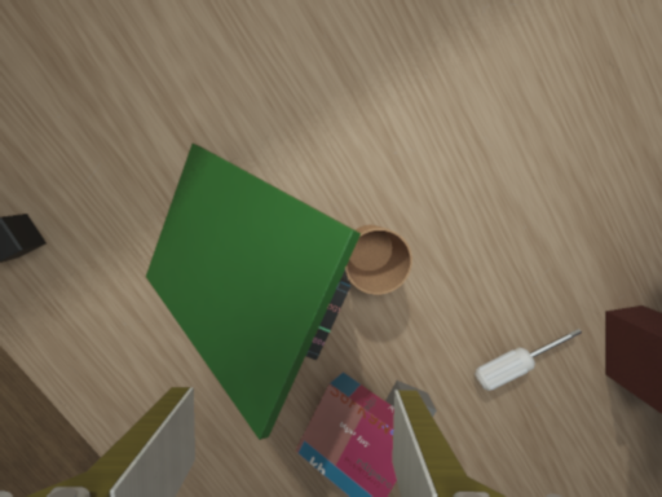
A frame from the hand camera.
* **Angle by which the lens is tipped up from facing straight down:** 12 deg
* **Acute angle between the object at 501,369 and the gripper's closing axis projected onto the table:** 30 deg
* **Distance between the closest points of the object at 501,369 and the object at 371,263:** 13 centimetres
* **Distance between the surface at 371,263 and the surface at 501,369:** 15 centimetres
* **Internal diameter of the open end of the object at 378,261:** 5 centimetres
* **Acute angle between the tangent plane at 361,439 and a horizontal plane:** 28 deg
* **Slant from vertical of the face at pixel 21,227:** 0 deg
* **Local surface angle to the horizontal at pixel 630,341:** 90 deg
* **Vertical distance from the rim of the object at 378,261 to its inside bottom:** 5 centimetres
